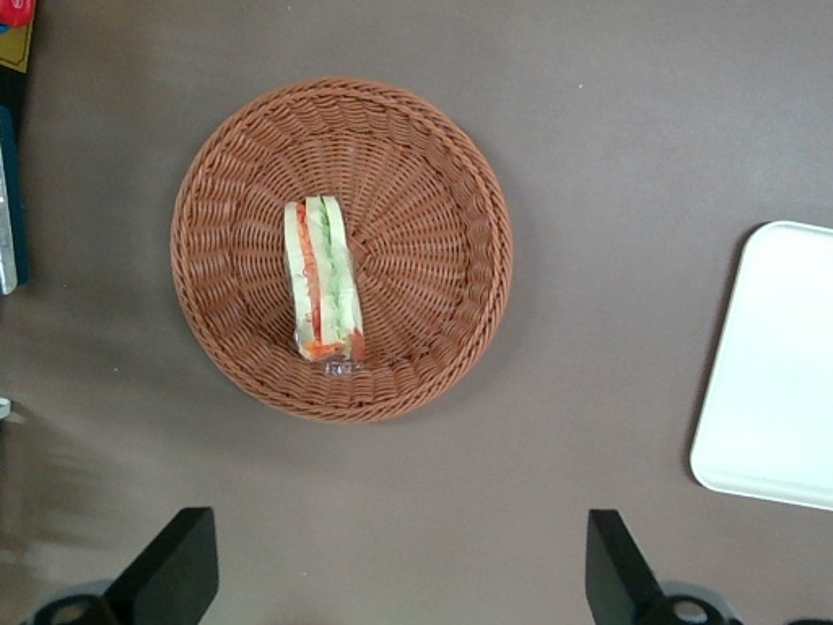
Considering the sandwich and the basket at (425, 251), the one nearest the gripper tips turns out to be the sandwich.
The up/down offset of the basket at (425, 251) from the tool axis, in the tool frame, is 1.6 inches up.
